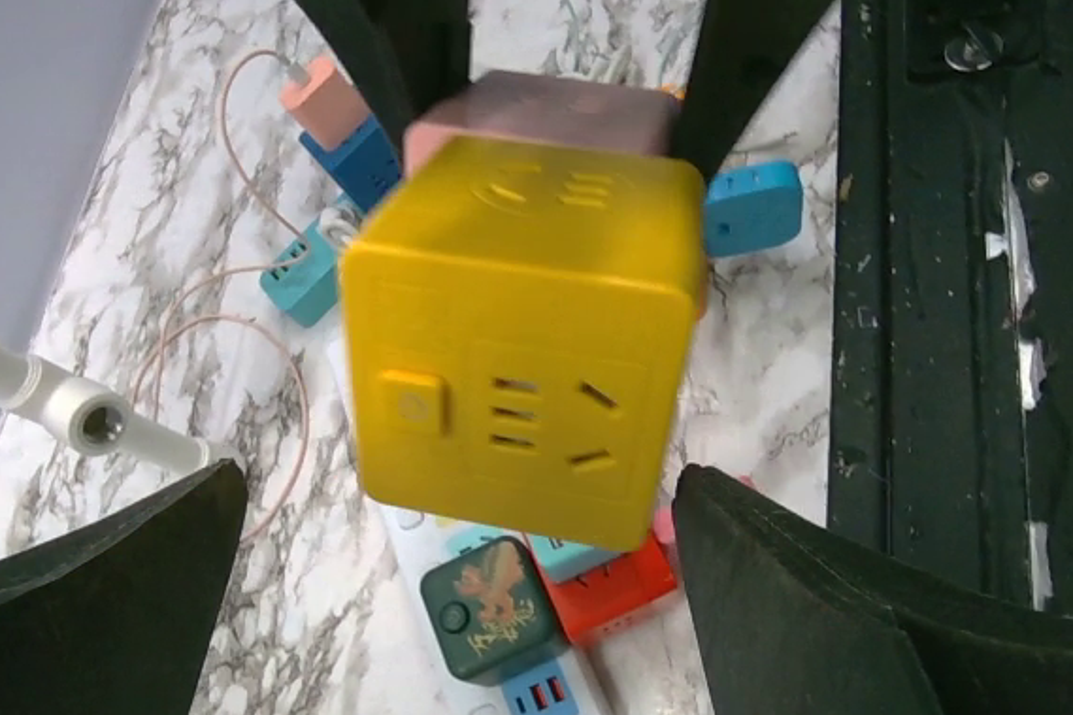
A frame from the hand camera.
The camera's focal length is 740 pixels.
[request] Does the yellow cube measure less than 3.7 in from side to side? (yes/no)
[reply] yes
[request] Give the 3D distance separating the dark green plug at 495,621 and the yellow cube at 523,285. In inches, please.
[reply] 10.5 in
